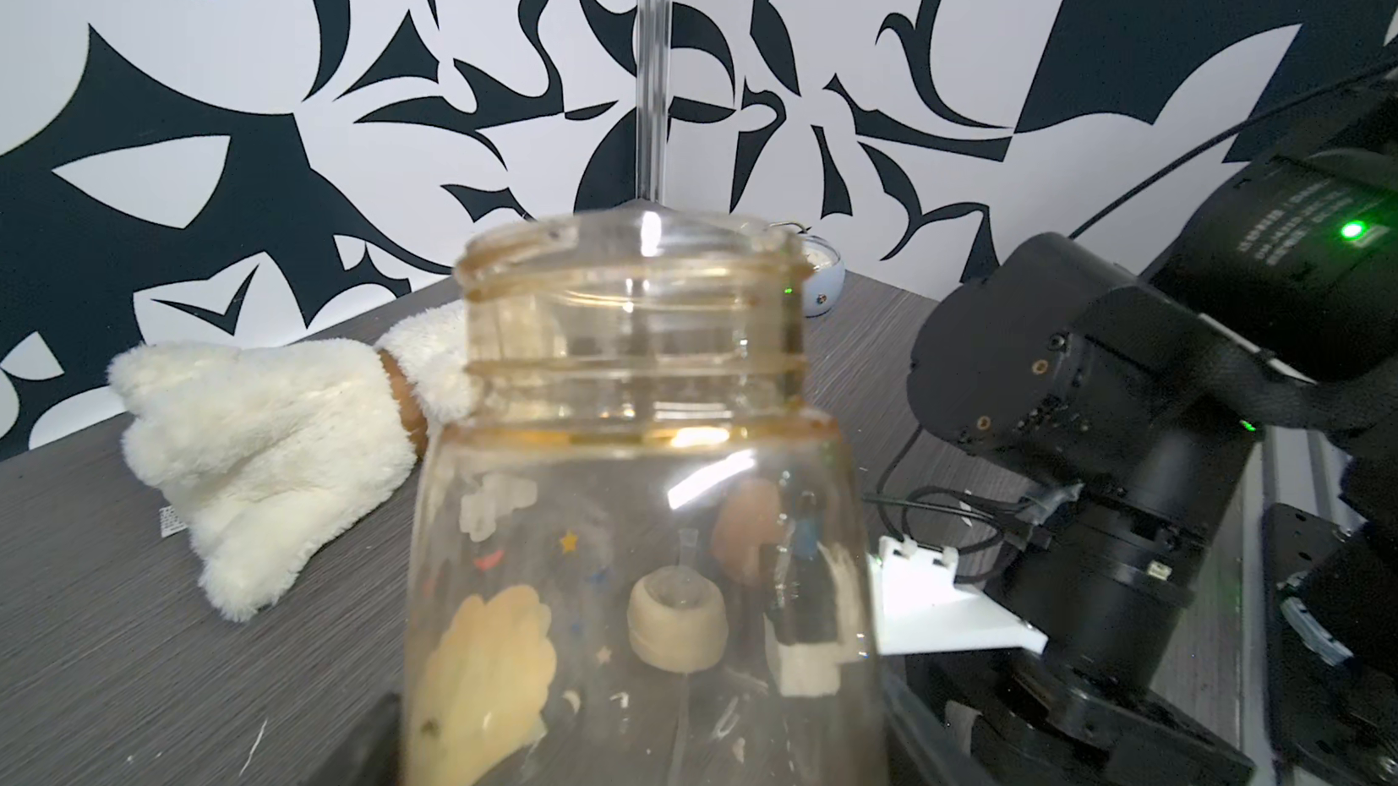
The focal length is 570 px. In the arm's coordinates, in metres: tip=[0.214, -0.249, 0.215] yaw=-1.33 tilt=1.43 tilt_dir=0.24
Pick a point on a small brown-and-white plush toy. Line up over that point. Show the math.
Small brown-and-white plush toy: pixel (273, 441)
Going straight down, the gripper lands: below the picture
Error right in the picture ≈ -0.204 m
Error up in the picture ≈ 0.196 m
Picture right, in the arm's axes = (cos(yaw), sin(yaw)) = (cos(-1.33), sin(-1.33)) = (0.238, -0.971)
Picture up, in the arm's axes = (-sin(yaw), cos(yaw)) = (0.971, 0.238)
Move = error right × picture right + error up × picture up = -0.204 × (0.238, -0.971) + 0.196 × (0.971, 0.238) = (0.142, 0.245) m
New position = tip + move = (0.214, -0.249) + (0.142, 0.245) = (0.356, -0.004) m
Length of the move = √(0.142² + 0.245²) = 0.283 m
Lined up to begin with (within 0.02 m)? 0.283 ≥ 0.02, so no
